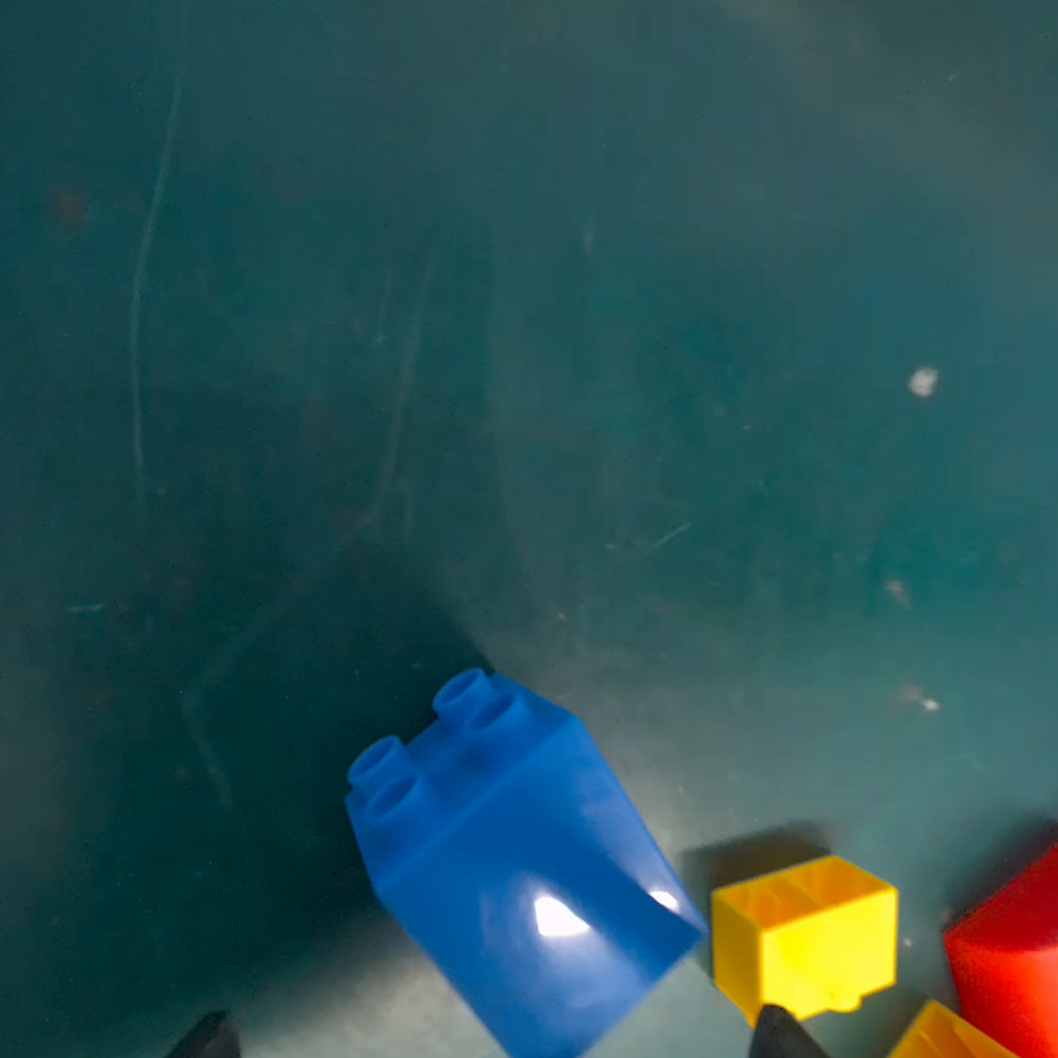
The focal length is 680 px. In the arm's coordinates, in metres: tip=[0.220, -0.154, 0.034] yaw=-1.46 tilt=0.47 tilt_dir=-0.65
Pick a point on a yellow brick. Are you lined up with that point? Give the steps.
Yellow brick: pixel (806, 924)
Where the gripper would land: (498, 993)
Gap right in the image ≈ 0.062 m
Gap up in the image ≈ -0.008 m (as if seen from straight overhead; perspective puts the point's pixel above the landing spot)
Image right, in the arm's axes = (cos(yaw), sin(yaw)) = (cos(-1.46), sin(-1.46)) = (0.111, -0.994)
Image up, in the arm's axes = (-sin(yaw), cos(yaw)) = (0.994, 0.111)
Move = gap right · image right + gap up · image up = 0.062 · (0.111, -0.994) + (-0.008) · (0.994, 0.111) = (-0.001, -0.063) m
Target = tip + move = (0.220, -0.154) + (-0.001, -0.063) = (0.219, -0.217) m
Distance to move = √((-0.001)² + (-0.063)²) = 0.063 m
Lined up (within 0.02 m)? 0.063 ≥ 0.02, so no
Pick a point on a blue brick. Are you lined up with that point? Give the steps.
Blue brick: pixel (522, 874)
Where the gripper would land: (498, 993)
Gap right in the image ≈ 0.000 m
Gap up in the image ≈ 0.021 m
Image right, in the arm's axes = (cos(yaw), sin(yaw)) = (cos(-1.46), sin(-1.46)) = (0.111, -0.994)
Image up, in the arm's axes = (-sin(yaw), cos(yaw)) = (0.994, 0.111)
Move = gap right · image right + gap up · image up = 0.000 · (0.111, -0.994) + 0.021 · (0.994, 0.111) = (0.021, 0.002) m
Target = tip + move = (0.220, -0.154) + (0.021, 0.002) = (0.241, -0.152) m
Distance to move = √(0.021² + 0.002²) = 0.021 m
Lined up (within 0.02 m)? 0.021 ≥ 0.02, so no
